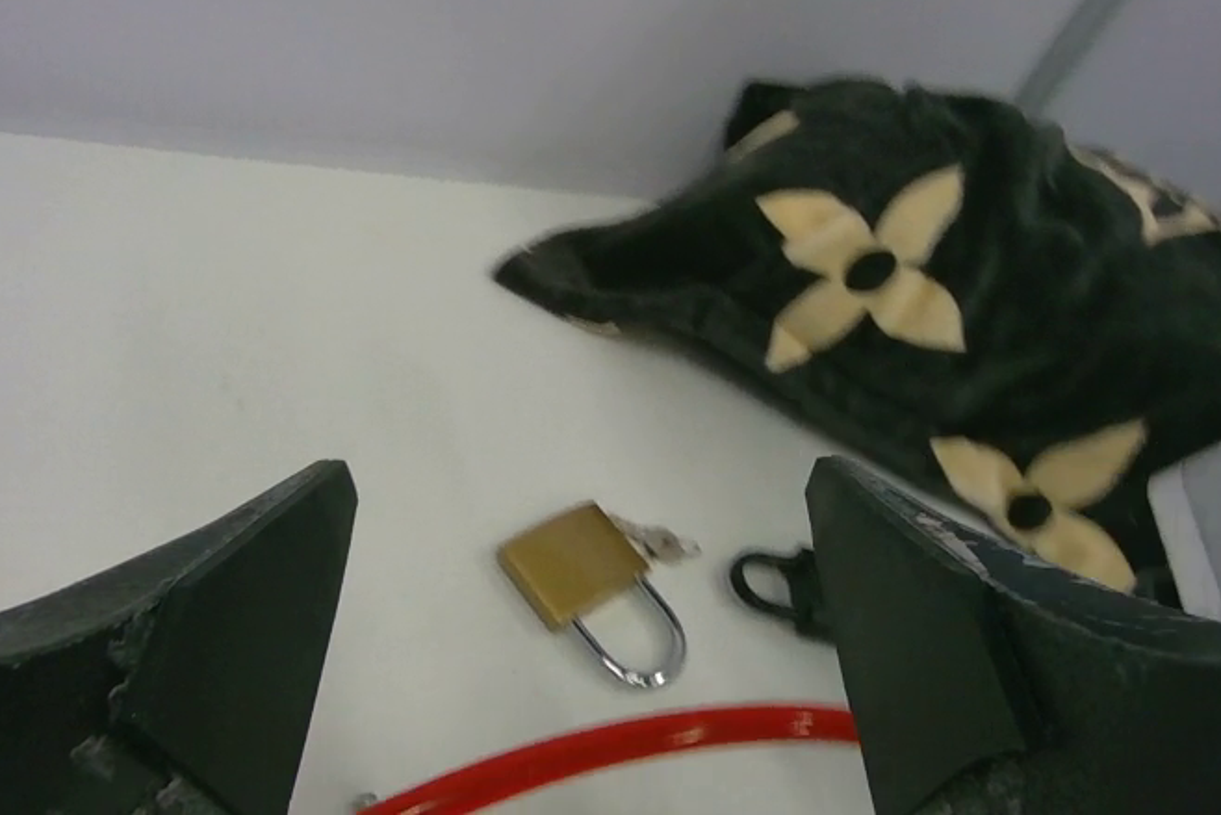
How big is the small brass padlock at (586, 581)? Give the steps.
Physical span ≈ 9.7 cm
Opposite edges: (542, 523), (665, 682)
Apparent span = √((665 - 542)² + (682 - 523)²) = 201 px
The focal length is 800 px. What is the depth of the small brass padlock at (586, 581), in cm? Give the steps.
Depth = focal length × physical span / apparent span = 800 × 9.7 / 201 = 38.6 cm
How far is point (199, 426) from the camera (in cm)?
40.5
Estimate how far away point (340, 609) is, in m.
0.357
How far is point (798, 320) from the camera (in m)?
0.538
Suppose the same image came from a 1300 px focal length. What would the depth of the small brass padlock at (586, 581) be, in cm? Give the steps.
Depth = focal length × physical span / apparent span = 1300 × 9.7 / 201 = 62.7 cm
